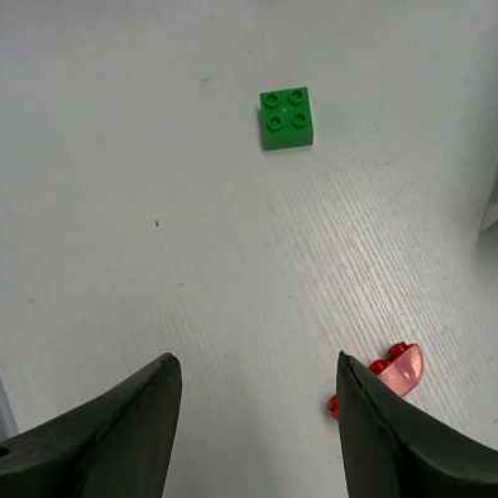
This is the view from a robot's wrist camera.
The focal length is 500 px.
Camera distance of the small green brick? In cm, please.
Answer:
31.8
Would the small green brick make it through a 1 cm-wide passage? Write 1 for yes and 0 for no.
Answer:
0
